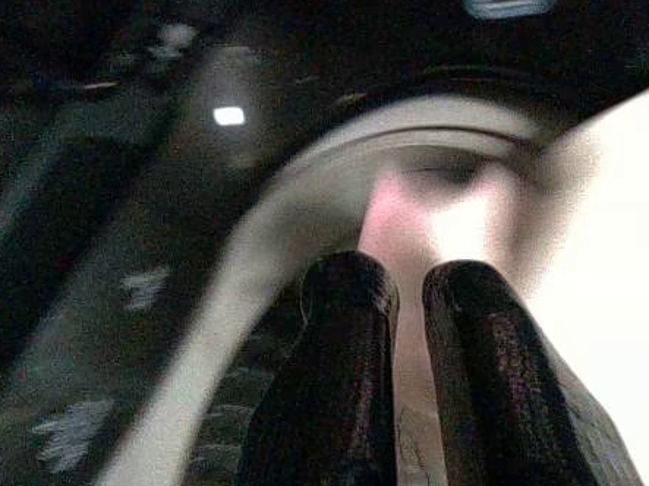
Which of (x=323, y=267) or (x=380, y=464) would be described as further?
(x=323, y=267)

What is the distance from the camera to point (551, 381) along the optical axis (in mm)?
67

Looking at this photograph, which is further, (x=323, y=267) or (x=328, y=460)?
(x=323, y=267)

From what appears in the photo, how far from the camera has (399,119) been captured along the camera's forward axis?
0.351 metres

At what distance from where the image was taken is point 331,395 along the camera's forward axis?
6.6 centimetres

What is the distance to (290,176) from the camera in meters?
0.388

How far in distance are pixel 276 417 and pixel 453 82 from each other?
0.289 meters

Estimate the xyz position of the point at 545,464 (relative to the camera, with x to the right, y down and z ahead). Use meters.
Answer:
(0.022, 0.022, 0.058)

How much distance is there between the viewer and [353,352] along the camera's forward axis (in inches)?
2.82

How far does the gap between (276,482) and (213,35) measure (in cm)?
35.0

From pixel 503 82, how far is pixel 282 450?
280 mm

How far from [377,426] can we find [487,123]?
27.6cm

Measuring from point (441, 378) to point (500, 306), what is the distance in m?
0.013

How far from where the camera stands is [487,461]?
0.203ft

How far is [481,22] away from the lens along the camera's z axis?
299 mm

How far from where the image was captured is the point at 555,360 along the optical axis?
2.80 inches

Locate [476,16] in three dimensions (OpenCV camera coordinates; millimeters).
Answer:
(79, -117, 299)

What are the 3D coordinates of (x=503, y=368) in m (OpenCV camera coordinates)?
(0.021, 0.015, 0.068)

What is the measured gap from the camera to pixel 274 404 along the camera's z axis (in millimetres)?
69
